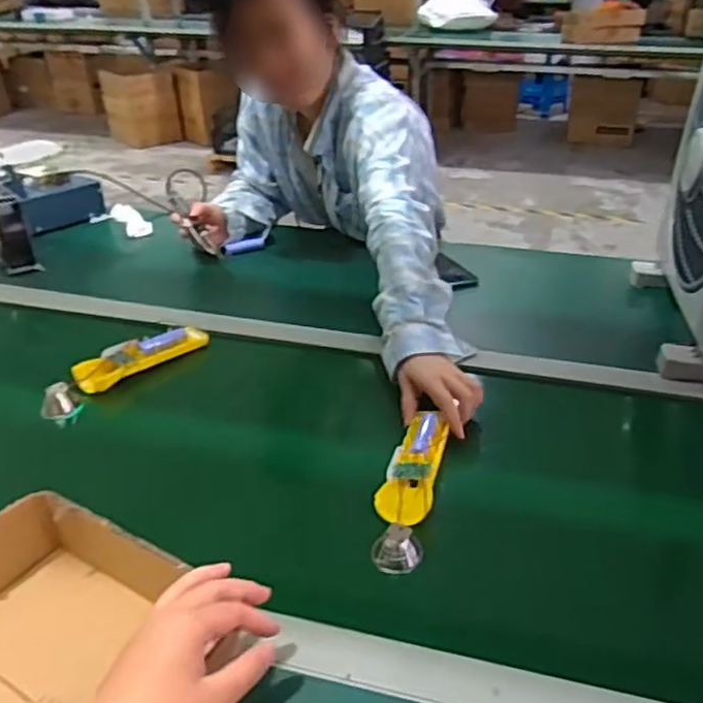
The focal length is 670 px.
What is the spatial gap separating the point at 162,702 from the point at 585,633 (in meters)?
0.728

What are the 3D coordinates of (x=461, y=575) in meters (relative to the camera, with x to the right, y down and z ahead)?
(0.189, 0.381, 1.112)

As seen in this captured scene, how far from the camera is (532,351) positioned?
127.5cm

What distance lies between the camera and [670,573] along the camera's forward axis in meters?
0.780

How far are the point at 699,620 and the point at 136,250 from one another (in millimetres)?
1086

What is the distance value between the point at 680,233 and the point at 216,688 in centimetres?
78.1

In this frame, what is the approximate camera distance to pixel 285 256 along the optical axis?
1.213 m

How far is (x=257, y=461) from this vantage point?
51.25 inches

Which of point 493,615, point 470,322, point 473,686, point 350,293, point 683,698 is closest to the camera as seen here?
point 473,686

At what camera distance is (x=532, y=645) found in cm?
99.9

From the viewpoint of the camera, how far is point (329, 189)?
1146 mm

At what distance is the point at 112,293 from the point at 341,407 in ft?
1.565

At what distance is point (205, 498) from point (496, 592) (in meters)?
0.584

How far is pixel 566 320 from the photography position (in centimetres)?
118.3

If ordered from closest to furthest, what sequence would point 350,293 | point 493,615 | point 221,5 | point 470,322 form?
point 221,5, point 493,615, point 350,293, point 470,322

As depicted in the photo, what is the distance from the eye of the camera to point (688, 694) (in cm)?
81.5

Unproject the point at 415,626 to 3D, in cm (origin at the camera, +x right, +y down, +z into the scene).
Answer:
(11.5, 48.7, 116.4)

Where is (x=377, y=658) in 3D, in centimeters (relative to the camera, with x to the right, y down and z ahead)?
(2.0, 22.9, 49.2)

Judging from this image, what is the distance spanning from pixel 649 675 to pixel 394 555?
1.721 ft

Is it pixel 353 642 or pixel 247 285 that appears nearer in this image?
pixel 353 642

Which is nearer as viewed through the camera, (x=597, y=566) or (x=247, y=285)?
(x=597, y=566)

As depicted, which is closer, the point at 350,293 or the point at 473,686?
the point at 473,686

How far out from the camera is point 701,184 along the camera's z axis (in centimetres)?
77.1
